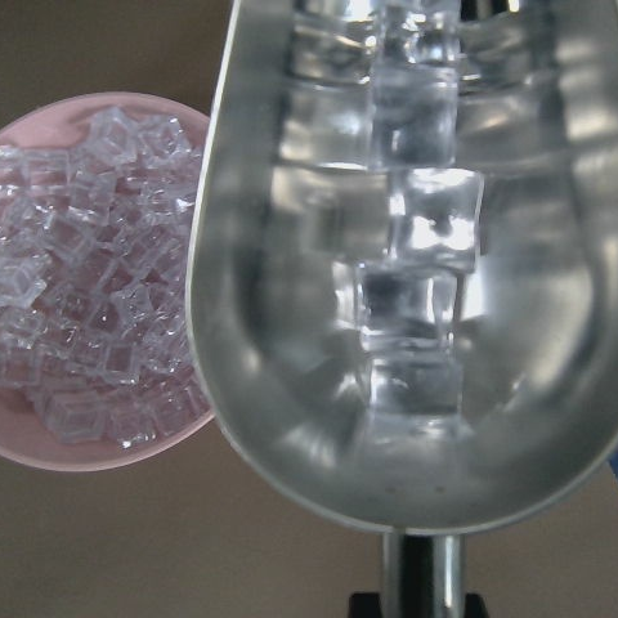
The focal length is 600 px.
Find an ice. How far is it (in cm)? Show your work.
Location: (429, 243)
Edge pixels: (392, 220), (477, 220)
Apparent size = 477 − 392 = 85 px
Actual size ≈ 2.1 cm
Distance = focal length × actual size / apparent size = 600 × 2.1 / 85 = 14.8 cm
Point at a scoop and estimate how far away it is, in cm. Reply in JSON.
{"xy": [554, 325], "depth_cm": 13.8}
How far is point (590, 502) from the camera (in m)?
0.362
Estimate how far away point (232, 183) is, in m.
0.143
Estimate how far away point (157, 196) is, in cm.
34.4
